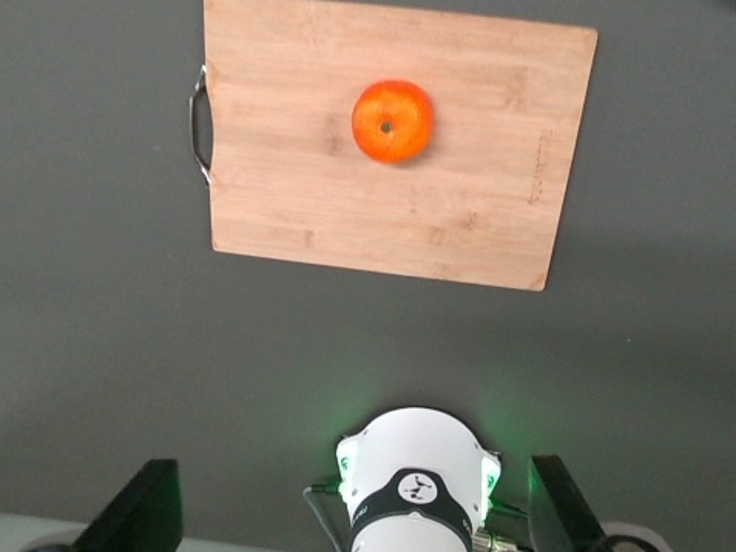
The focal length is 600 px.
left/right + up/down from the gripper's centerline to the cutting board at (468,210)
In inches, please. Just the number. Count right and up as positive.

[3, 3]

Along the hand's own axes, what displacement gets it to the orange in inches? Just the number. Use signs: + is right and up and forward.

[0, 6, 13]

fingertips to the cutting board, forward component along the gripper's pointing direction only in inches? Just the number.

16

